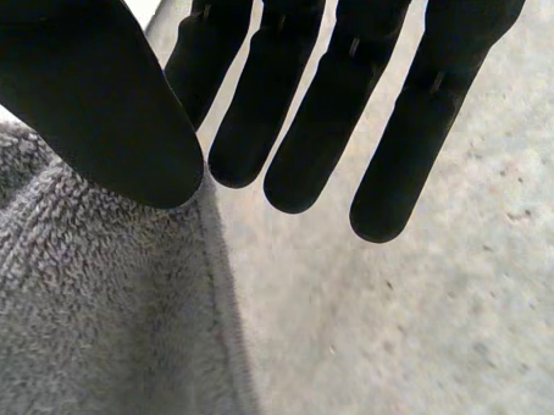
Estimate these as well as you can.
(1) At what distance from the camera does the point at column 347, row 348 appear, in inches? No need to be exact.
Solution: 24 inches or so.
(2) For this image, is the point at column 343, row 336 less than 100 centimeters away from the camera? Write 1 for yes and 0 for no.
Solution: 1
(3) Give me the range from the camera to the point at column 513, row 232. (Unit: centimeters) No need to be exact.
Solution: Maybe 56 centimeters.
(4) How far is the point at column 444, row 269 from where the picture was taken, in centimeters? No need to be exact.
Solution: Roughly 59 centimeters.
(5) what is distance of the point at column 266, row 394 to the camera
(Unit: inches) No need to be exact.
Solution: Roughly 26 inches.
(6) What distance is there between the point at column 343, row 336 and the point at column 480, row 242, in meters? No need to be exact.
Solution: That's roughly 0.20 meters.
